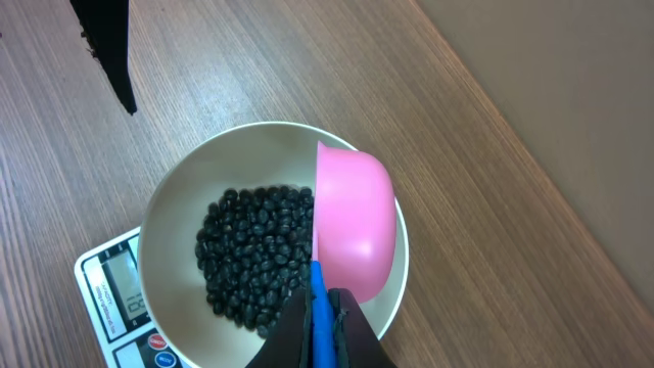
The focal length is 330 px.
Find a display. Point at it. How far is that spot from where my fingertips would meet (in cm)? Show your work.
Where the fingertips would meet: pixel (322, 305), depth: about 9.5 cm
Display: pixel (121, 262), depth: about 26.1 cm
Ahead = object depth - fingertip depth = 26.1 - 9.5 = 16.6 cm
Right of the fingertips: about -16.1 cm
Down from the fingertips: about 2.8 cm
Straight-line distance = sqrt(ahead^2 + right^2 + down^2) = sqrt(16.6^2 + (-16.1)^2 + 2.8^2) = 23.3 cm
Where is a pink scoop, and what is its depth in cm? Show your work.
Location: (355, 197)
Edges: (315, 221), (395, 226)
Apparent size = sqrt((395 - 315)^2 + (226 - 221)^2) = 80 px
Physical size: about 3.3 cm
Distance = focal length * physical size / apparent size = 330 * 3.3 / 80 = 13.6 cm
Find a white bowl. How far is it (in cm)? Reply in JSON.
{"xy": [260, 154], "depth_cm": 25.6}
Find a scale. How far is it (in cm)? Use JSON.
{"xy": [135, 348], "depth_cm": 24.4}
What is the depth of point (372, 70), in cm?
39.7
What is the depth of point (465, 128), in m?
0.391
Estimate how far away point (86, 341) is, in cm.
25.3
